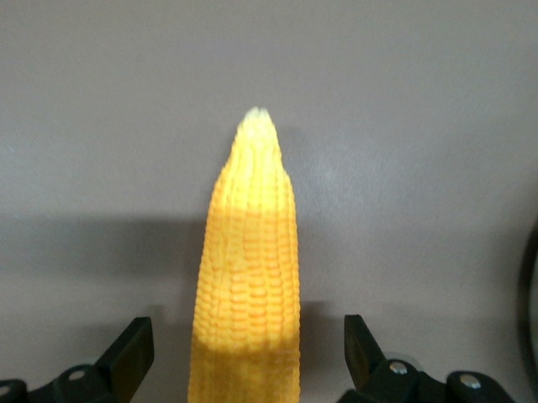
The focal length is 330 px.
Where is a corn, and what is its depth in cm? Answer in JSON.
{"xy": [245, 327], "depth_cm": 13.3}
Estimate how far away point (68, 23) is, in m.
0.16
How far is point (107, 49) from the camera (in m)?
0.17
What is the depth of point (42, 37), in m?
0.16
